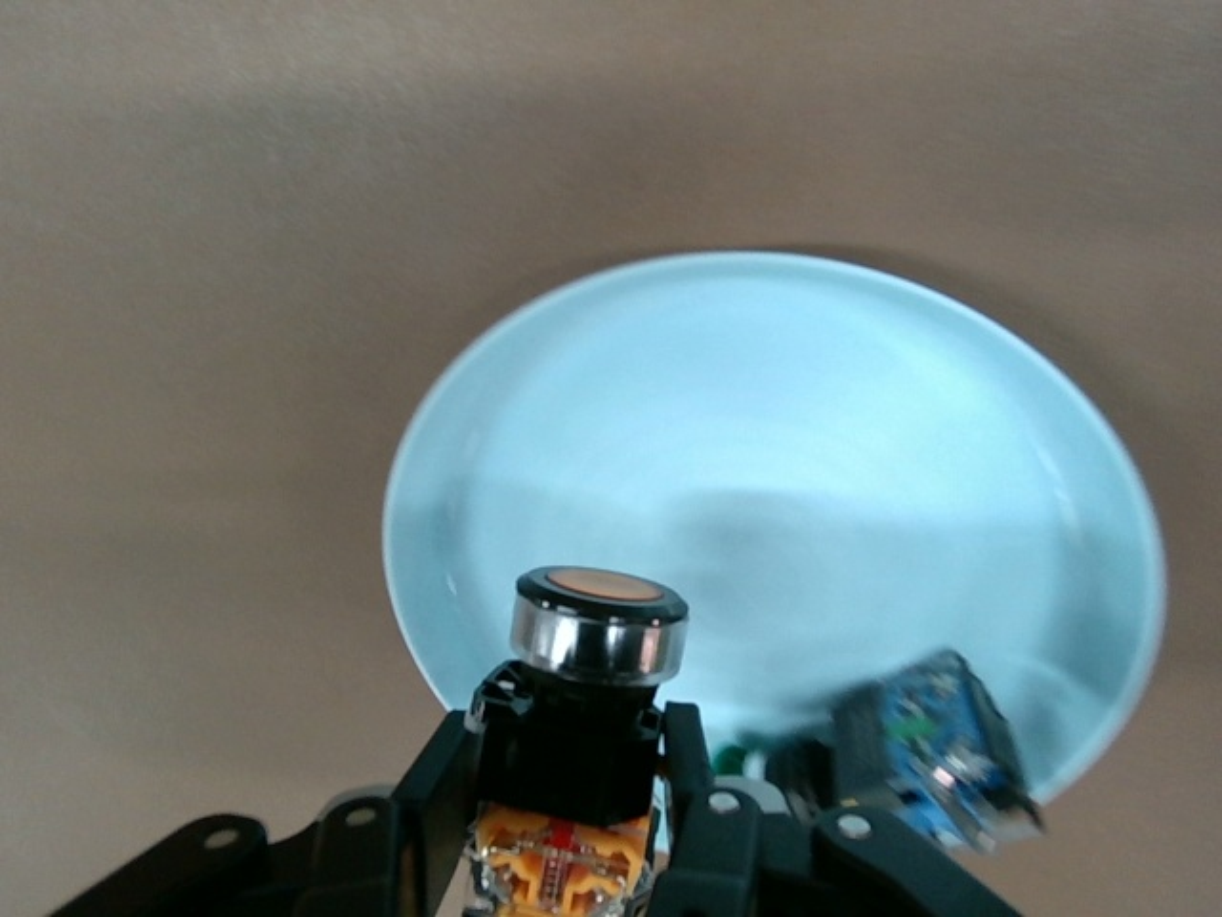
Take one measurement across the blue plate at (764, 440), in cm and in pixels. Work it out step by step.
Physical size ~ 17.2 cm
Edge pixels: (401, 445), (1162, 565)
Apparent size = sqrt((1162 - 401)**2 + (565 - 445)**2) = 770 px
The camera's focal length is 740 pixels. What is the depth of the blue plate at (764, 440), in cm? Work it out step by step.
Depth = focal length * physical size / apparent size = 740 * 17.2 / 770 = 16.5 cm
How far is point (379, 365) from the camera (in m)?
0.196
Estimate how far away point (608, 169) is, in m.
0.160
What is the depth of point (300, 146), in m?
0.172
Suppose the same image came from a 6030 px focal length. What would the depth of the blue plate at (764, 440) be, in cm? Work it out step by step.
Depth = focal length * physical size / apparent size = 6030 * 17.2 / 770 = 134.7 cm
